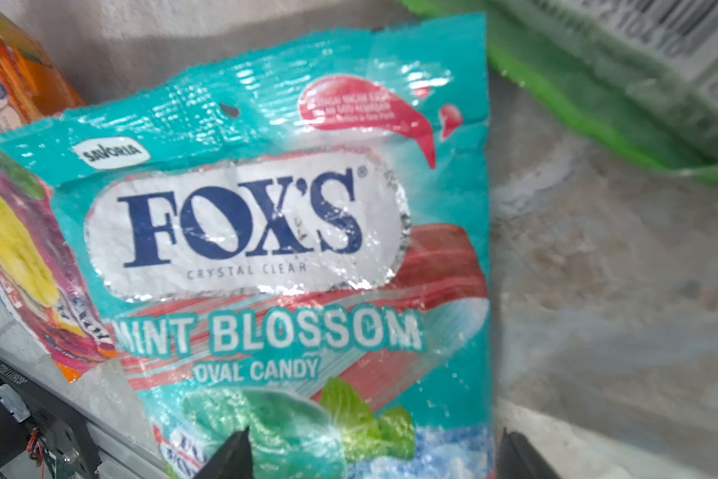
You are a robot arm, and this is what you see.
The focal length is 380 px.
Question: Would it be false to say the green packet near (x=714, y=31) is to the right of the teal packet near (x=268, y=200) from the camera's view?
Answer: no

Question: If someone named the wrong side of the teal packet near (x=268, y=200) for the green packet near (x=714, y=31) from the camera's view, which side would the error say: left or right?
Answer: left

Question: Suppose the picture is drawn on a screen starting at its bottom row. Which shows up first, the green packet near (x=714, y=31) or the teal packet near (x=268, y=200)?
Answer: the teal packet

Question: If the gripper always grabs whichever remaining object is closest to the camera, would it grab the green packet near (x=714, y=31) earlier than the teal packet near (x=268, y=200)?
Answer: yes

